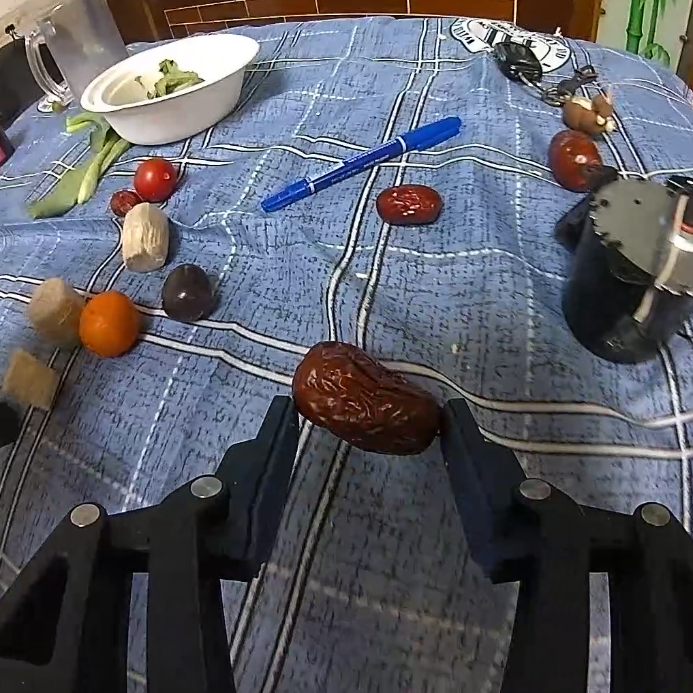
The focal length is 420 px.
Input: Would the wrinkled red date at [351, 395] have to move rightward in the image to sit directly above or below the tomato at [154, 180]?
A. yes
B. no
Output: B
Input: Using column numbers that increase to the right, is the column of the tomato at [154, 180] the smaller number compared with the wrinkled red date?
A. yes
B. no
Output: A
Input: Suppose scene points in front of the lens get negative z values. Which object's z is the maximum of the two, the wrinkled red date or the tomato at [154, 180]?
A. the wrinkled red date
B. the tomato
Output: A
